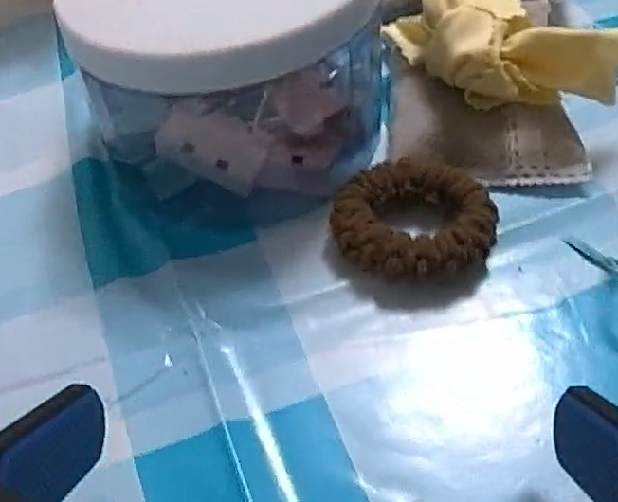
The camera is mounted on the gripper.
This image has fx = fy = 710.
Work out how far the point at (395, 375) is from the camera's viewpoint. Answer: Approx. 18.8 centimeters.
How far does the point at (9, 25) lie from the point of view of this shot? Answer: Approx. 30.7 centimeters.
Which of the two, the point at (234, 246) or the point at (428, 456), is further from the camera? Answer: The point at (234, 246).
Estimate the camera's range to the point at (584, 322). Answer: Approx. 19.2 centimeters.
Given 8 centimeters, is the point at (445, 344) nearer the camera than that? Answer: No.
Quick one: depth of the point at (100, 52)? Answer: Approx. 17.2 centimeters.
